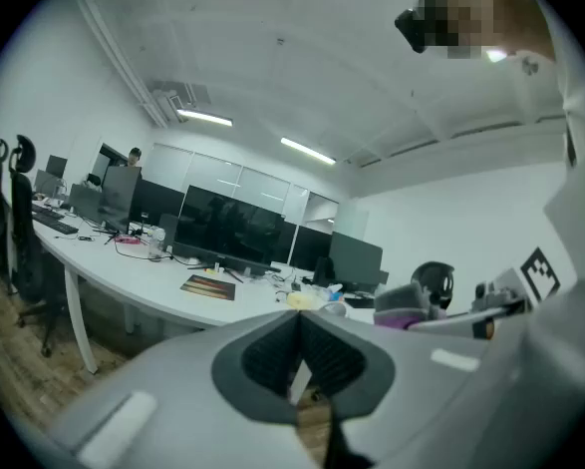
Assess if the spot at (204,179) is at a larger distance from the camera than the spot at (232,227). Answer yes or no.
yes
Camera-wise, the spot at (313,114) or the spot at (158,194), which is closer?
the spot at (158,194)
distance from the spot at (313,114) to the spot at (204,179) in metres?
2.79 meters
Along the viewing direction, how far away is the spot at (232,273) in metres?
0.92 meters
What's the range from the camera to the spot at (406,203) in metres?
2.41 meters
